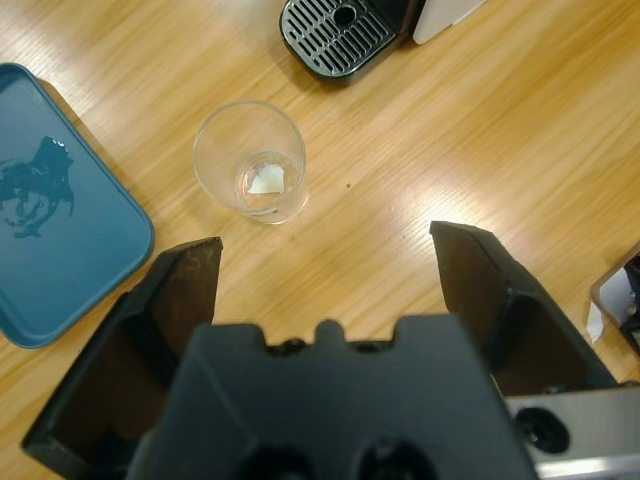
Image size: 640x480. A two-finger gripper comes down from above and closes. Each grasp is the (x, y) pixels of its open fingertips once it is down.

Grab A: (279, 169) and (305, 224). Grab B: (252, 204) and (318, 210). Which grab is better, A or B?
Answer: A

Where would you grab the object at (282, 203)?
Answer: [[276, 189], [300, 219]]

